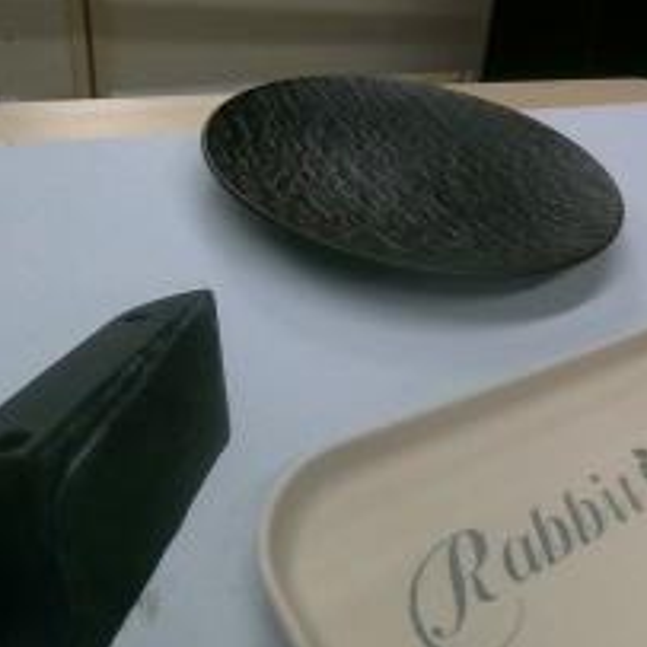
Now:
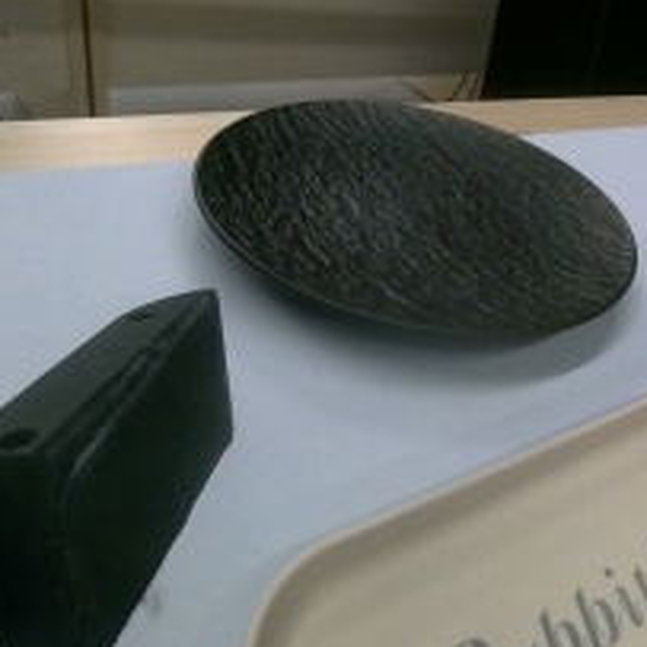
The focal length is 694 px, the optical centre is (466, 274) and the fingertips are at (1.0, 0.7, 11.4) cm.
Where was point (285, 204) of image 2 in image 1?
[289, 167]
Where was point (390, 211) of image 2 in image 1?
[388, 175]
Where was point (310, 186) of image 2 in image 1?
[312, 152]
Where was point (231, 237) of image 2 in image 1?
[238, 190]
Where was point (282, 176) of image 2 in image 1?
[285, 143]
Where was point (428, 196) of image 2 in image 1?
[425, 161]
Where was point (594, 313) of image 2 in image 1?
[582, 258]
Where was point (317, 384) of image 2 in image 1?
[320, 321]
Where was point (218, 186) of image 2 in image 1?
[225, 149]
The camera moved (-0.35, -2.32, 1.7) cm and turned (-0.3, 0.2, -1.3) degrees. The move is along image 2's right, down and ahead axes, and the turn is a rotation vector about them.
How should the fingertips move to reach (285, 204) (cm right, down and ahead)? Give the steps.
In image 1: (289, 167)
Lens distortion: small
Corrected for the turn = (289, 167) rotated by (0.3, -0.2, 1.3) degrees = (289, 159)
Shift in y = 159 - 204 = -45 px
Pixels from centre = 159 - 274 = -115 px
Depth = (focal length * move down - pixels from centre * move ahead) / shift = (694 * (-2.32) - (-115) * 1.7) / (-45) = (-1610.08 - (-195.5)) / (-45) = -1414.58 / (-45) = 31.4 cm
Right of the camera = (x - centre x) * depth / focal length = (285 - 466) * 31.4 / 694 = -8.2 cm
Down from the camera = (y - centre y) * depth / focal length = (204 - 274) * 31.4 / 694 = -3.2 cm
From the fingertips = (right, down, depth) - fingertips = (-8.2, -3.2, 31.4) - (1.0, 0.7, 11.4) = (-9.2, -3.9, 20.0) cm
If I closed now, would that point be between the fingertips? no
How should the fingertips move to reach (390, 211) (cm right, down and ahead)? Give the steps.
In image 1: (388, 175)
Lens distortion: small
Corrected for the turn = (388, 175) rotated by (0.3, -0.2, 1.3) degrees = (388, 169)
Shift in y = 169 - 211 = -42 px
Pixels from centre = 169 - 274 = -105 px
Depth = (focal length * move down - pixels from centre * move ahead) / shift = (694 * (-2.32) - (-105) * 1.7) / (-42) = (-1610.08 - (-178.5)) / (-42) = -1431.58 / (-42) = 34.1 cm
Right of the camera = (x - centre x) * depth / focal length = (390 - 466) * 34.1 / 694 = -3.7 cm
Down from the camera = (y - centre y) * depth / focal length = (211 - 274) * 34.1 / 694 = -3.1 cm
From the fingertips = (right, down, depth) - fingertips = (-3.7, -3.1, 34.1) - (1.0, 0.7, 11.4) = (-4.7, -3.8, 22.7) cm
If I closed now, would that point be between the fingertips? no
